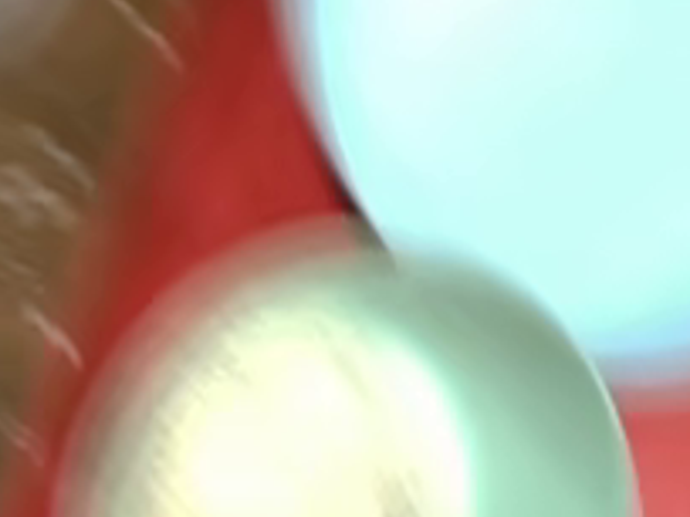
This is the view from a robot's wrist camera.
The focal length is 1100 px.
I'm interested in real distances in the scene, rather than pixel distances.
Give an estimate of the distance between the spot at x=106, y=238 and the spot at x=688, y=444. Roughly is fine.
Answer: 7 inches
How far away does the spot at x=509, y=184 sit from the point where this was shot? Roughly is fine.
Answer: 11 inches
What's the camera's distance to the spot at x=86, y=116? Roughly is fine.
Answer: 9 inches
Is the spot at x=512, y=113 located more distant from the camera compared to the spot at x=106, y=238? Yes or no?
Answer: yes
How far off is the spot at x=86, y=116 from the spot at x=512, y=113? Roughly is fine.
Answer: 4 inches
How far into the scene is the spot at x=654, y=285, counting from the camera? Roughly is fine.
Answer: 11 inches
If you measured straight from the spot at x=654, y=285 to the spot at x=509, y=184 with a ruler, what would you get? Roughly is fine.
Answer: 2 inches
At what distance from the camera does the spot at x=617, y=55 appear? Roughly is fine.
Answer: 11 inches
